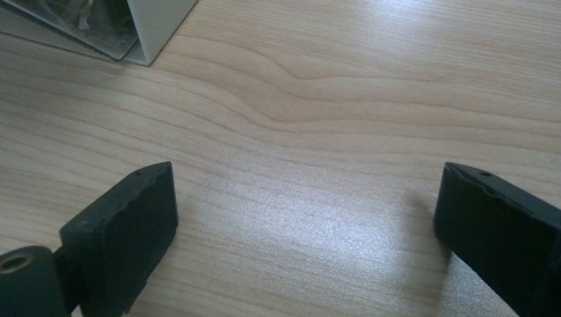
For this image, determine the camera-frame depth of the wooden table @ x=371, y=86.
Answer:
12.8 cm
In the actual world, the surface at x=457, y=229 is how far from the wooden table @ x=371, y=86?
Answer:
7.2 cm
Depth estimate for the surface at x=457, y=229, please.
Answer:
7.9 cm
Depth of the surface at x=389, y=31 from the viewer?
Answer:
14.4 cm
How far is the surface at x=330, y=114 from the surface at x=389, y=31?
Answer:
6.1 cm
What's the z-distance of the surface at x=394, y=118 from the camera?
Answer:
12.1 cm
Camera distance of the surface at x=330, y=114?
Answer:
12.1 cm
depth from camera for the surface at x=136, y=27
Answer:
11.9 cm
